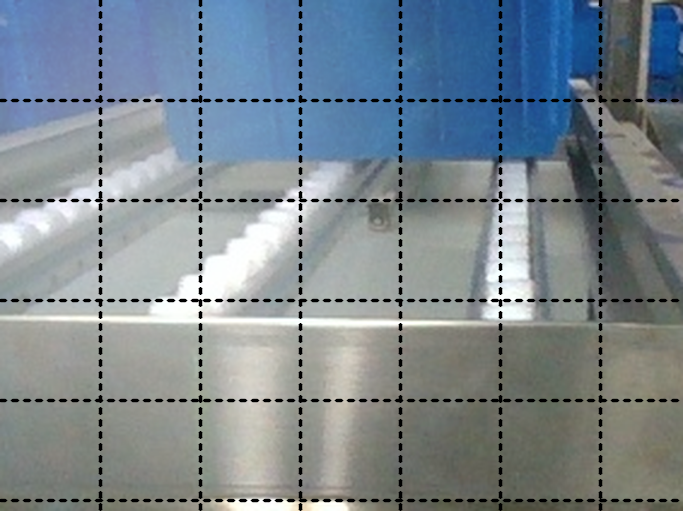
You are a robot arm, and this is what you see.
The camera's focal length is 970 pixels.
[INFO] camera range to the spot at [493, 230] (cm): 57.8
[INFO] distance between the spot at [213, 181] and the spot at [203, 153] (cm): 5.1
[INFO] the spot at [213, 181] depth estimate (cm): 90.0
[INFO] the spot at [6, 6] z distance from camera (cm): 89.9
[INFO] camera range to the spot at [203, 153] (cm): 85.3
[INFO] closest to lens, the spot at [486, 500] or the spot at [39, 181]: spot at [486, 500]
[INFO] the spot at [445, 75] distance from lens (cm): 78.1
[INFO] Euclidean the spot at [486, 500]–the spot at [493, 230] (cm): 26.0
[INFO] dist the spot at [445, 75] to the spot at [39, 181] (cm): 31.7
